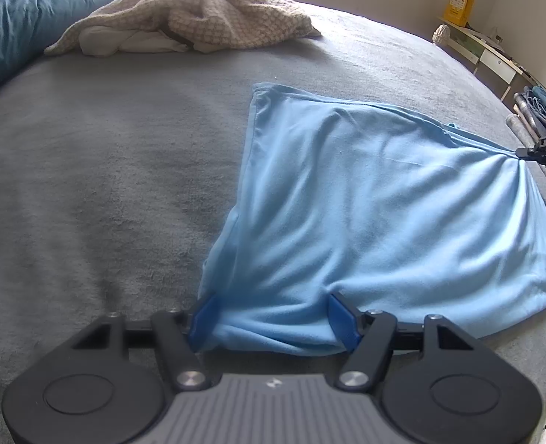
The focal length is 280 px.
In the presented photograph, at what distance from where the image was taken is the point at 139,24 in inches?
12.91

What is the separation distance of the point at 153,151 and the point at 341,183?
160 mm

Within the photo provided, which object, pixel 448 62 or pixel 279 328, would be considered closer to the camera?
pixel 279 328

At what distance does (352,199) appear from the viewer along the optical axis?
210mm

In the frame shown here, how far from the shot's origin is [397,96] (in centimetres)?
36.3

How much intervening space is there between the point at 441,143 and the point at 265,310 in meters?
0.309

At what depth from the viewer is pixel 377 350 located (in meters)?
0.071

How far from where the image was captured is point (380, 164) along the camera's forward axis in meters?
0.241

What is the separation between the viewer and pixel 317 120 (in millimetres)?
250

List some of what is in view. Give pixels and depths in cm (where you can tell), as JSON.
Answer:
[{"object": "light blue garment", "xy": [374, 210], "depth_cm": 20.7}, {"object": "teal pillow", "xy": [4, 33]}, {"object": "grey bed cover", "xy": [104, 188], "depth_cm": 18.7}]

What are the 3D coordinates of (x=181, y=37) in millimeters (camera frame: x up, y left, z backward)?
(285, 140, -338)

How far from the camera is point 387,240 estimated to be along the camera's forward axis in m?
0.191

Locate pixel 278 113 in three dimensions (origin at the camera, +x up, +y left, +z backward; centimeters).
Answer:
(10.9, -0.6, -26.3)

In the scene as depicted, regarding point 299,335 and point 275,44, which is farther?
point 275,44

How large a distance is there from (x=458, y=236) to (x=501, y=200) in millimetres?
143

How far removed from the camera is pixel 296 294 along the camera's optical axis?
0.159 m

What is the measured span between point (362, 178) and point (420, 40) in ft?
3.748

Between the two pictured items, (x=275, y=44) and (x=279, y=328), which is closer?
(x=279, y=328)
